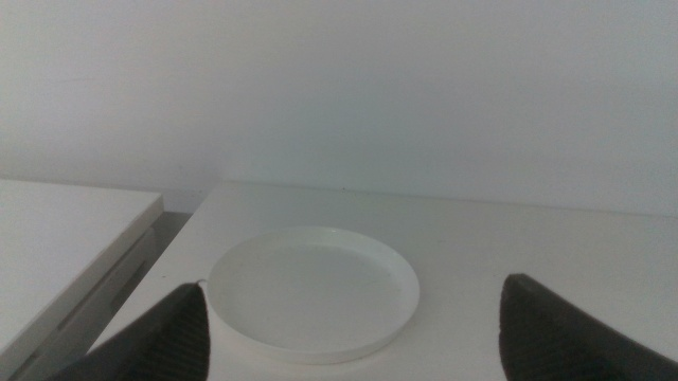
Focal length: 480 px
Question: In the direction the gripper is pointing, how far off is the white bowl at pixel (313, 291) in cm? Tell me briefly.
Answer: Roughly 26.9 cm ahead of the tips.

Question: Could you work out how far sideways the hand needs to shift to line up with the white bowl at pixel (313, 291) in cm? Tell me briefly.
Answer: About 2.8 cm left.

